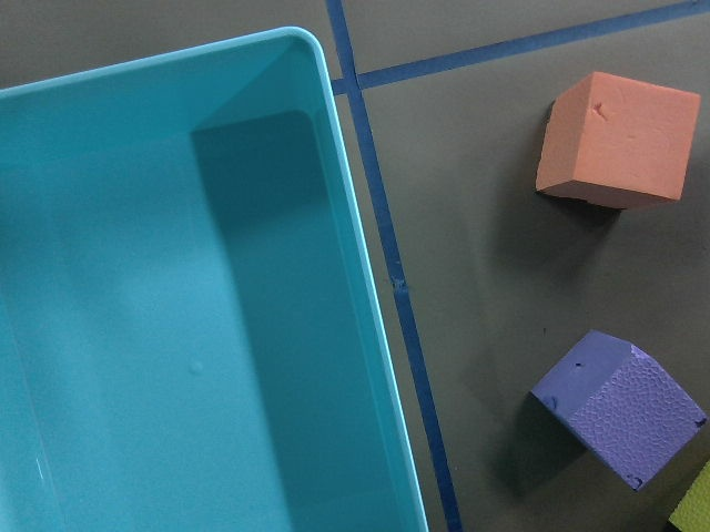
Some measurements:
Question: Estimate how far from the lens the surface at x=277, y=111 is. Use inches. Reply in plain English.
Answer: The camera sees the surface at x=277, y=111 at a depth of 12.9 in.

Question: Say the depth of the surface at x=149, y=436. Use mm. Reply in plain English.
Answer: Seen from the camera, the surface at x=149, y=436 lies at a depth of 337 mm.

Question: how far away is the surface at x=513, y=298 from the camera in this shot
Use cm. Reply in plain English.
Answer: Measured from the camera, the surface at x=513, y=298 is 34.4 cm away.

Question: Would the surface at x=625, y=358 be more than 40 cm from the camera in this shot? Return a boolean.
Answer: False

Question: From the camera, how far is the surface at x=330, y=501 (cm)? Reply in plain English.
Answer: From the viewpoint of this photo, the surface at x=330, y=501 is 34.4 cm away.

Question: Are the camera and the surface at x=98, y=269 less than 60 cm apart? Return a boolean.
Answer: True

